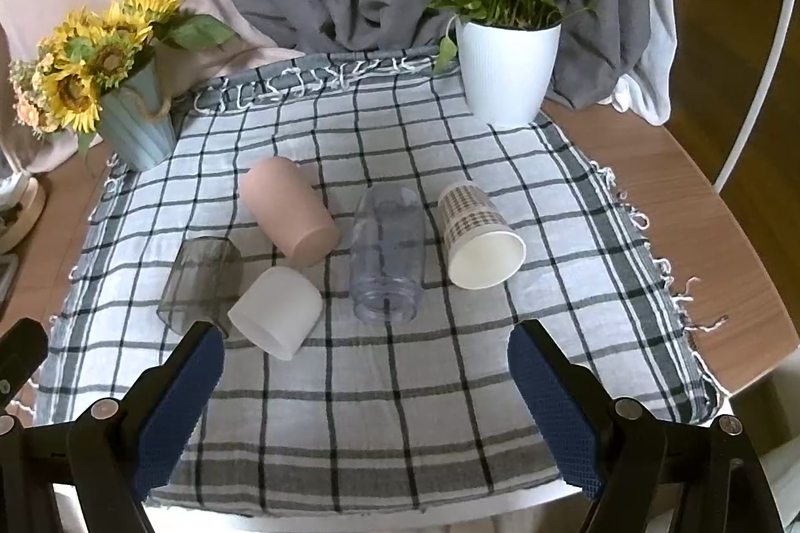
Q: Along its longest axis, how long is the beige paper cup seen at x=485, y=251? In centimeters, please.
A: 9.7 cm.
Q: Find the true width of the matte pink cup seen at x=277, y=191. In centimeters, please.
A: 6.5 cm.
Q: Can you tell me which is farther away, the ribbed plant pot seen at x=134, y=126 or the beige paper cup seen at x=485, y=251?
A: The ribbed plant pot.
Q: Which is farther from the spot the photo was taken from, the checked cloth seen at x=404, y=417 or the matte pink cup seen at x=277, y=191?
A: The matte pink cup.
